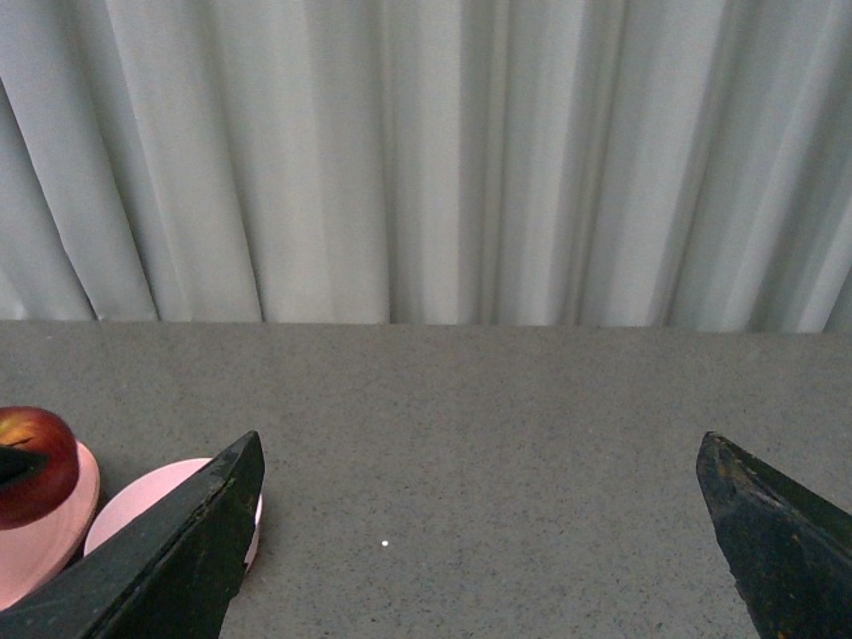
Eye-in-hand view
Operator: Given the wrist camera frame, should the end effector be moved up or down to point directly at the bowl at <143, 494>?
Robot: Down
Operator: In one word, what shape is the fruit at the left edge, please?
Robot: Round
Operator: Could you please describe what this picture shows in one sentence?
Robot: A red apple on a pink dish and another pink dish sit at the left of a grey surface, with dark gripper fingers at the lower edges and a pale grey curtain behind.
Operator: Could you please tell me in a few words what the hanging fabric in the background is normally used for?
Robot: Covering windows or giving privacy
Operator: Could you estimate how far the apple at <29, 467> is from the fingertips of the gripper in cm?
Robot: 31.7 cm
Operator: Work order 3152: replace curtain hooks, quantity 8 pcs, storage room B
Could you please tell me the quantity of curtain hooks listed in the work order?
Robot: 8 pcs
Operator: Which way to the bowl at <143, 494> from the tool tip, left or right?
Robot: Left
